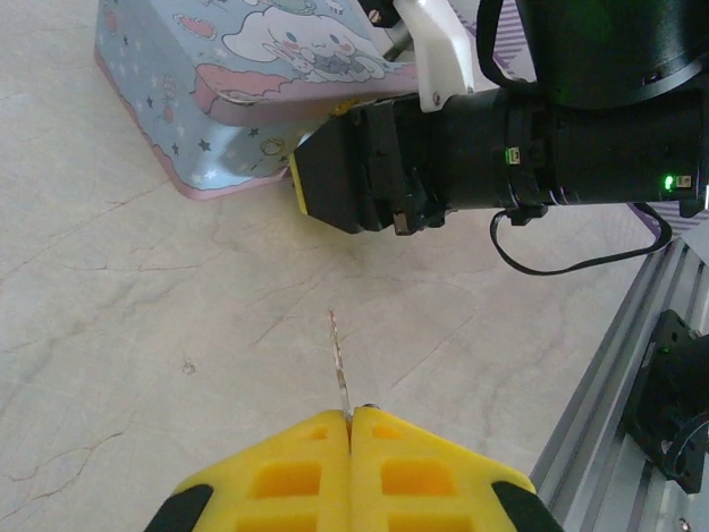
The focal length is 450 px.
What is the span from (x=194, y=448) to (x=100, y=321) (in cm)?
6.9

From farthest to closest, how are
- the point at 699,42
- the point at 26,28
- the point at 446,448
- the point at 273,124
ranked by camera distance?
the point at 26,28, the point at 273,124, the point at 699,42, the point at 446,448

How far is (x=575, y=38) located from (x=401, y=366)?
0.18 meters

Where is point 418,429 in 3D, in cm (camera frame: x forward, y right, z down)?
(8.1, 1.1, 3.0)

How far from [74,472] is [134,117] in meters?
0.19

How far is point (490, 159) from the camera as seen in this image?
19.5cm

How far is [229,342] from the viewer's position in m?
0.22

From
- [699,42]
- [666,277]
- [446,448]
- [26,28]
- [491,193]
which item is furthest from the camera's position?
[666,277]

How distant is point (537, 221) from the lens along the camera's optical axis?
0.44 metres

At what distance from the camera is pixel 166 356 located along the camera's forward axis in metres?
0.20

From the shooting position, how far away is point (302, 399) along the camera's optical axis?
220 millimetres

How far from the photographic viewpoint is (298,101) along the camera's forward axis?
22.0 cm

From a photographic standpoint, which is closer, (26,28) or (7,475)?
(7,475)

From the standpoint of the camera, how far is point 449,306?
31.0 centimetres

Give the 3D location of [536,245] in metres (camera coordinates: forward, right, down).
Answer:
(0.414, 0.168, -0.019)

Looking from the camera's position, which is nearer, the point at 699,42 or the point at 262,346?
the point at 699,42

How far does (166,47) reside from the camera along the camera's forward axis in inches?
8.17

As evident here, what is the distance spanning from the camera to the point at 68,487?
15.7 centimetres

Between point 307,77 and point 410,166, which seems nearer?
point 410,166

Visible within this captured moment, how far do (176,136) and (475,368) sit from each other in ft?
0.74

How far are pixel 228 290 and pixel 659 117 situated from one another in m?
0.20

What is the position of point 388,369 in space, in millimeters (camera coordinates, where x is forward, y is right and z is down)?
(256, 19, 59)

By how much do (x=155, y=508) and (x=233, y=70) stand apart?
0.619 ft
